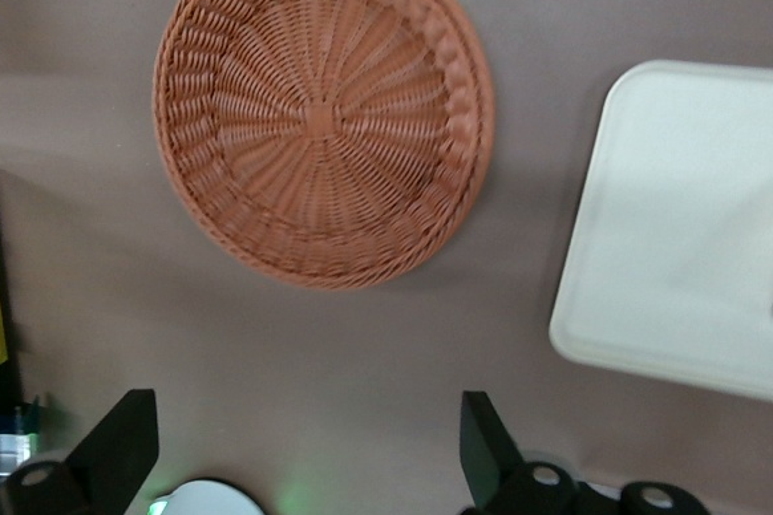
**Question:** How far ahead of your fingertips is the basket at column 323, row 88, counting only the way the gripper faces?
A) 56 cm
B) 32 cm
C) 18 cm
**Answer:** B) 32 cm

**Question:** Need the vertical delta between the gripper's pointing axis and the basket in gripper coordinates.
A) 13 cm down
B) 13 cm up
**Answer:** B) 13 cm up

